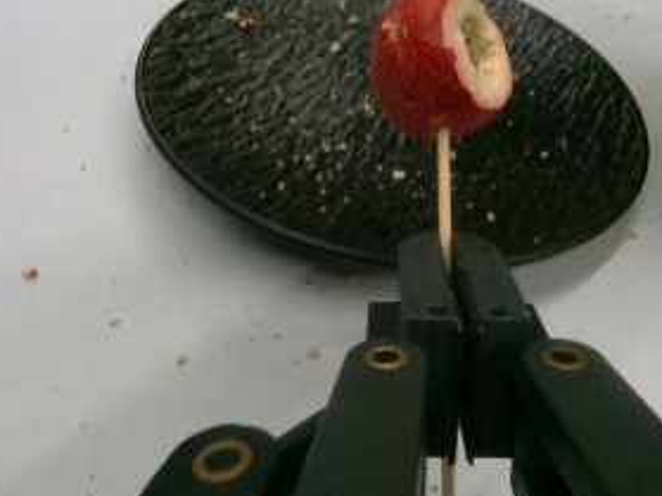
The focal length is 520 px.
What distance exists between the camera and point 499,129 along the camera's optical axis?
21.6 cm

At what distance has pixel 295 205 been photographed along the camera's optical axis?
0.550ft

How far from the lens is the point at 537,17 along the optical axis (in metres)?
0.258

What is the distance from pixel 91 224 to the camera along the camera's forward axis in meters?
0.180

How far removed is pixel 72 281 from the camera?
166 mm

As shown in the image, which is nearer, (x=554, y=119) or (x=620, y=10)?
(x=554, y=119)

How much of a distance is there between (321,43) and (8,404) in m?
0.188

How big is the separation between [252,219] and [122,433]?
0.216 ft

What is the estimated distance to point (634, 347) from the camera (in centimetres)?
16.0

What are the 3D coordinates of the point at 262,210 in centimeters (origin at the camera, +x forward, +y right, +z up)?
(15.9, -2.0, 1.1)

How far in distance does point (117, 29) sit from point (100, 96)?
53mm

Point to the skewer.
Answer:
[442,186]

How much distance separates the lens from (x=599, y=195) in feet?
0.583

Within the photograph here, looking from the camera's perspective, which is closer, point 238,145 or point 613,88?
point 238,145

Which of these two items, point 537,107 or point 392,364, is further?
point 537,107

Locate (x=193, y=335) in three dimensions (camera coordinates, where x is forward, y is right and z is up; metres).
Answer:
(0.156, -0.040, -0.026)

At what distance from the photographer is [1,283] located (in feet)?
0.537

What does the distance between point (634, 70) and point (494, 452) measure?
28.3 cm
